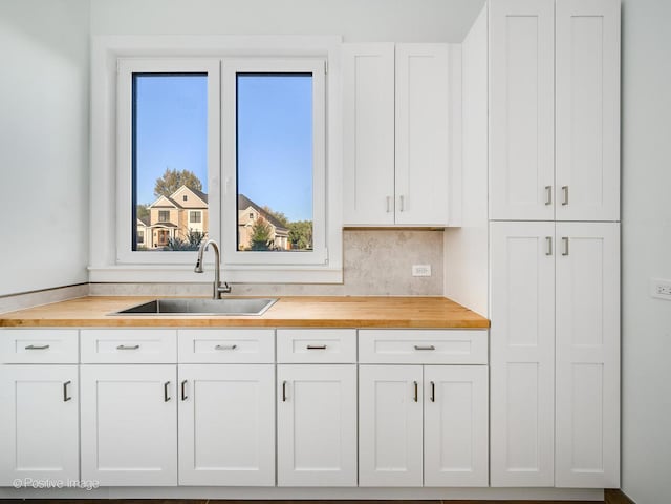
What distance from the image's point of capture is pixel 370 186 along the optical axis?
2156 mm

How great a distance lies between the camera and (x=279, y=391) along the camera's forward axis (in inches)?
69.4

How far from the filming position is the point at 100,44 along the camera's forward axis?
239 cm

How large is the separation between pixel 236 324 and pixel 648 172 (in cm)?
188

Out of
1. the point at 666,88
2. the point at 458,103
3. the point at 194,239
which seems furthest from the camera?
the point at 194,239

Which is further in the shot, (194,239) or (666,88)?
(194,239)

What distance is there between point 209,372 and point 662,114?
7.20 ft

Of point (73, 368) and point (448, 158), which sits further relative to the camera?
point (448, 158)

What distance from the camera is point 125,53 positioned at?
242 cm

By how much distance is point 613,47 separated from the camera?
175 cm

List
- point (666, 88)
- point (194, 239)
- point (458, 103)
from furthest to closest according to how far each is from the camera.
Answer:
point (194, 239)
point (458, 103)
point (666, 88)

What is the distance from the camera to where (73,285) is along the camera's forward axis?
2.33m

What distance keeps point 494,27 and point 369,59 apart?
25.9 inches

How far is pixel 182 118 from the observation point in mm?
2498

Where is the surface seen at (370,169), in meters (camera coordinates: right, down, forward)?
(0.19, -0.45, 2.16)

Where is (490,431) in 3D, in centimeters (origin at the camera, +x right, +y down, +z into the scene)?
(70, 81, 177)

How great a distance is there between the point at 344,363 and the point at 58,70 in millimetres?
2227

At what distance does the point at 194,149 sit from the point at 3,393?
1596 millimetres

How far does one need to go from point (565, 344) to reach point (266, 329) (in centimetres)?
135

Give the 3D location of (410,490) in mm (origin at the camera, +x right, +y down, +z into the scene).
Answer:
(351, 1118, 1833)

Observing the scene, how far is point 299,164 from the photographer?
2.49 m

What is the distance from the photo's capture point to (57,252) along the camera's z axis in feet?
7.21

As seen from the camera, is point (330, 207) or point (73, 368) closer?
point (73, 368)
